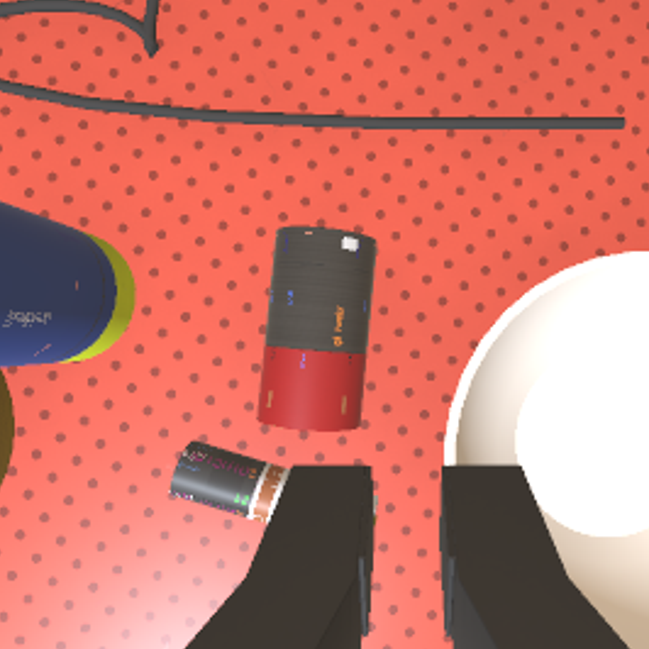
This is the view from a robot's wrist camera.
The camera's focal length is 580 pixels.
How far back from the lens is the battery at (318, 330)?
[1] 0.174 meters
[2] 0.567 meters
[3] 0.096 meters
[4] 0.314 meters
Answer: [1] 0.174 meters
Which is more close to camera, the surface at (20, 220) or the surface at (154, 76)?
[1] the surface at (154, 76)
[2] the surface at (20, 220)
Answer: [2] the surface at (20, 220)
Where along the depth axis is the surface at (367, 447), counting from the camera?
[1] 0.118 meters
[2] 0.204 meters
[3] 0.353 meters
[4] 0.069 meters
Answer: [2] 0.204 meters
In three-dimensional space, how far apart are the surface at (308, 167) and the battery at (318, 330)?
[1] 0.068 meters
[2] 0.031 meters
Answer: [1] 0.068 meters
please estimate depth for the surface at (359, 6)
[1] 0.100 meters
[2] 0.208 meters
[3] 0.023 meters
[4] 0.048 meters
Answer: [2] 0.208 meters
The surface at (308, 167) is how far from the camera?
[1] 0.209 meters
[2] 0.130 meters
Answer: [1] 0.209 meters
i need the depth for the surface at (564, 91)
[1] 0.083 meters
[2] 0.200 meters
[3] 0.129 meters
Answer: [2] 0.200 meters
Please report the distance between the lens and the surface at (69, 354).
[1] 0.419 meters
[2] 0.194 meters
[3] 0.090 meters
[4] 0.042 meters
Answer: [2] 0.194 meters
